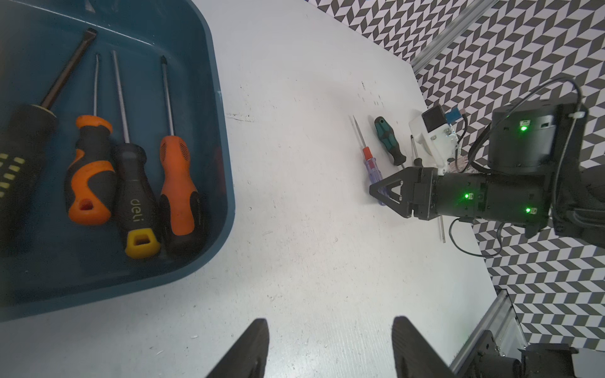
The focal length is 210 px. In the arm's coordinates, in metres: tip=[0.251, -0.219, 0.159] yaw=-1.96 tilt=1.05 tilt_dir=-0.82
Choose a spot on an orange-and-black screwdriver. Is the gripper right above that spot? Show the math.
Orange-and-black screwdriver: at (183, 221)
Going straight down, the gripper lands at: (229, 313)
Error right in the image ≈ -0.056 m
Error up in the image ≈ 0.063 m
Image right, in the arm's axes = (cos(yaw), sin(yaw)) = (cos(-1.96), sin(-1.96)) = (-0.379, -0.925)
Image up, in the arm's axes = (-sin(yaw), cos(yaw)) = (0.925, -0.379)
Move = error right × image right + error up × image up = -0.056 × (-0.379, -0.925) + 0.063 × (0.925, -0.379) = (0.079, 0.028) m
Goal = tip + move = (0.251, -0.219) + (0.079, 0.028) = (0.330, -0.191) m
Length of the move = √(0.079² + 0.028²) = 0.084 m
Lined up (within 0.02 m)? 0.084 ≥ 0.02, so no
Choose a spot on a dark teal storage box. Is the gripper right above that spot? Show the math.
Dark teal storage box: at (70, 277)
Going straight down, the gripper lands at: (229, 313)
Error right in the image ≈ -0.112 m
Error up in the image ≈ 0.023 m
Image right, in the arm's axes = (cos(yaw), sin(yaw)) = (cos(-1.96), sin(-1.96)) = (-0.379, -0.925)
Image up, in the arm's axes = (-sin(yaw), cos(yaw)) = (0.925, -0.379)
Move = error right × image right + error up × image up = -0.112 × (-0.379, -0.925) + 0.023 × (0.925, -0.379) = (0.064, 0.095) m
Goal = tip + move = (0.251, -0.219) + (0.064, 0.095) = (0.315, -0.124) m
Length of the move = √(0.064² + 0.095²) = 0.115 m
Lined up (within 0.02 m)? 0.115 ≥ 0.02, so no
